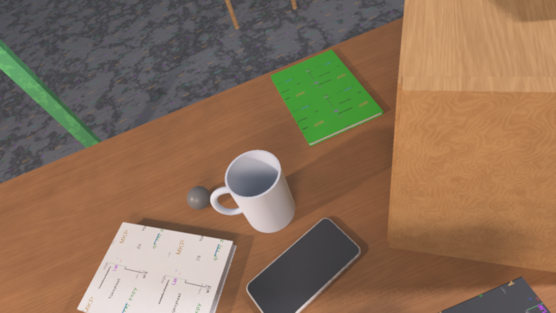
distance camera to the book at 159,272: 52.0 centimeters.
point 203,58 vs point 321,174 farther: Point 203,58.
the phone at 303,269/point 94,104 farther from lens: Point 94,104.
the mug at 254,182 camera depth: 55.5 centimeters.
